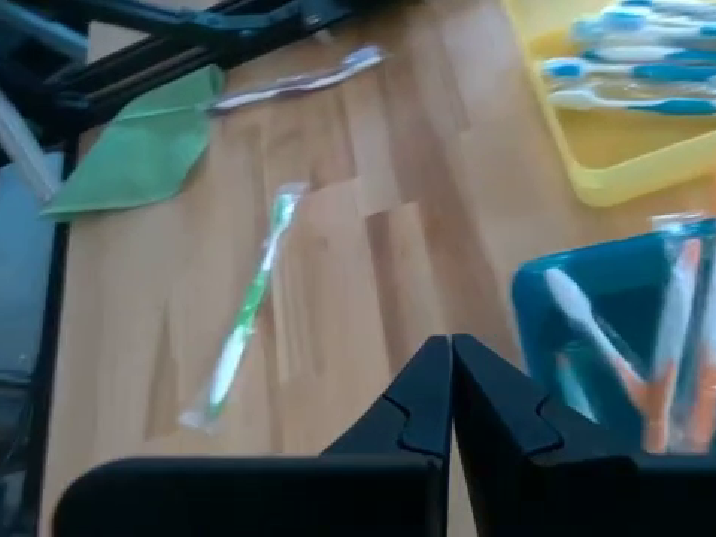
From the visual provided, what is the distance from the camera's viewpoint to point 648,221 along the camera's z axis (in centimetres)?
30.0

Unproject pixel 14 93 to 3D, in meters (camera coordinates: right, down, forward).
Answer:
(-0.338, -0.174, 0.514)

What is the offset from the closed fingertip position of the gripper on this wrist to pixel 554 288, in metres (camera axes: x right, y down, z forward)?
(0.083, -0.008, 0.143)

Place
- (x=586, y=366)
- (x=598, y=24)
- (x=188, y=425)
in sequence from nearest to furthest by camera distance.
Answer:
(x=586, y=366) → (x=598, y=24) → (x=188, y=425)

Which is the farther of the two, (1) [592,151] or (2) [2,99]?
(2) [2,99]

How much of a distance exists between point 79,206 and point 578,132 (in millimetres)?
467

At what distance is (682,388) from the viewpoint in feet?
0.72

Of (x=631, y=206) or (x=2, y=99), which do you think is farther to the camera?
(x=2, y=99)

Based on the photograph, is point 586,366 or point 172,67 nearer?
point 586,366

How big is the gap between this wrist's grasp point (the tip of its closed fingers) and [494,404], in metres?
0.04

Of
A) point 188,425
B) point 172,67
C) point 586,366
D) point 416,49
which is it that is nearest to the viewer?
point 586,366

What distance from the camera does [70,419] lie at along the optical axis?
0.44m

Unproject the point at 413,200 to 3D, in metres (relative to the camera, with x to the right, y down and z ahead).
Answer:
(0.045, -0.053, 0.378)

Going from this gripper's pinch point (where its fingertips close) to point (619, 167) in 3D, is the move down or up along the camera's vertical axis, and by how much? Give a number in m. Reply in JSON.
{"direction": "up", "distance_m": 0.075}

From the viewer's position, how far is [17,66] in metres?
0.51

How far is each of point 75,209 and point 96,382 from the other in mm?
178

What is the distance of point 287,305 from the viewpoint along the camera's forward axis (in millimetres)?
392

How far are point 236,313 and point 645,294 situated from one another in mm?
302

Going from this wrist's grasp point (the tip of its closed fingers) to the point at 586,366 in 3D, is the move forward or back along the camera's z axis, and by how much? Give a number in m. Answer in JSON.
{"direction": "forward", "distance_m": 0.167}

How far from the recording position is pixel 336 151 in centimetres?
42.4

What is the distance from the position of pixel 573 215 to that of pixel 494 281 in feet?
0.23

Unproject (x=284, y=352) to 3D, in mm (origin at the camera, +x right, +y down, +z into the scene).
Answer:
(-55, 64, 378)

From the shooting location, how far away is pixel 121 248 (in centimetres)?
48.7

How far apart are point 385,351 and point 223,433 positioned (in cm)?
14.1

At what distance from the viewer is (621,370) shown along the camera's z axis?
0.24 meters

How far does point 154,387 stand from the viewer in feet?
1.37

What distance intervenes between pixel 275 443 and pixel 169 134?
32.8cm
